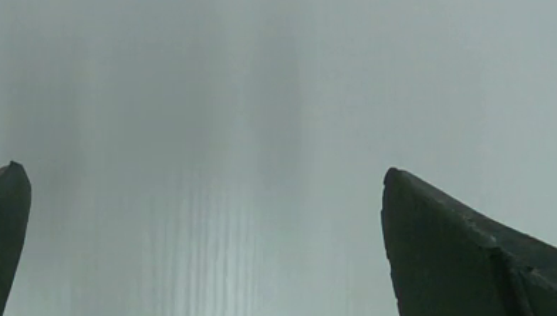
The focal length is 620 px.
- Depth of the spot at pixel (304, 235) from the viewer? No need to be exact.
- The distance from the camera to the spot at pixel (304, 235) is 13 inches.
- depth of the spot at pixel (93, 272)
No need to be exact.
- The camera is separated from the spot at pixel (93, 272) by 12 inches.
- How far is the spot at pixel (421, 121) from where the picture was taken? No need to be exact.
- Measured from the camera, the spot at pixel (421, 121) is 15 inches away.
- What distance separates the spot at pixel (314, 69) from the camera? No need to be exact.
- The distance between the lens and the spot at pixel (314, 69) is 14 inches.
